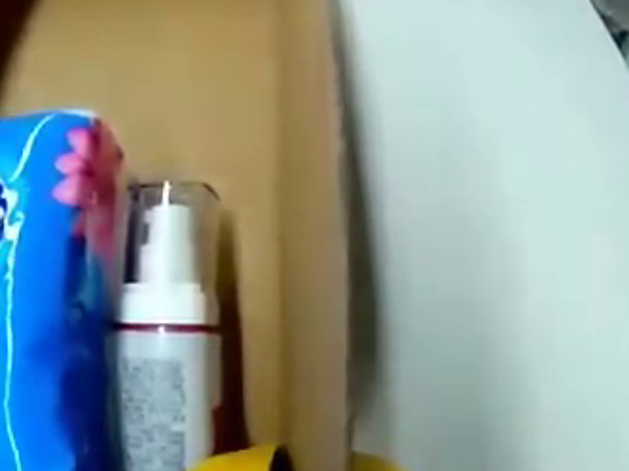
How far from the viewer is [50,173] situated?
0.251 ft

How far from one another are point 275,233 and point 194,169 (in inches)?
1.51

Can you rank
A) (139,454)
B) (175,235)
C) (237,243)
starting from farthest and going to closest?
(237,243), (175,235), (139,454)

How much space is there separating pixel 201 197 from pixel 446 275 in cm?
9.1

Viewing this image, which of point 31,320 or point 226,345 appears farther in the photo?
point 226,345

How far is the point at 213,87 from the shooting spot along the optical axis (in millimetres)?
150

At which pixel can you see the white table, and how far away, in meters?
(504, 250), 0.150 meters

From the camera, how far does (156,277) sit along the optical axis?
0.101m

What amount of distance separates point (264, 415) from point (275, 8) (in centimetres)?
17.2

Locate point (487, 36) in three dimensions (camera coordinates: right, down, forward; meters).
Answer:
(0.095, -0.109, 0.183)

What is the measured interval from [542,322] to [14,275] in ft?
0.590

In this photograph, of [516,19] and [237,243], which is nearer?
[237,243]

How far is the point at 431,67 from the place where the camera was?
0.556 feet

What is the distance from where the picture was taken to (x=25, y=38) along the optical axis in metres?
0.147

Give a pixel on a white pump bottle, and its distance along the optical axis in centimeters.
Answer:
(167, 364), 9.3 centimeters

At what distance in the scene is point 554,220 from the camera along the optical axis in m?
0.158

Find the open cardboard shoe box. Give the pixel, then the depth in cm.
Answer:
[163, 42], 15.4 cm

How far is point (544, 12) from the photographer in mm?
202

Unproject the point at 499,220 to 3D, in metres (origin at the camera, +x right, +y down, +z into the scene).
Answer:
(0.077, -0.007, 0.153)

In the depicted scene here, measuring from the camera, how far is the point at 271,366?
0.412 feet
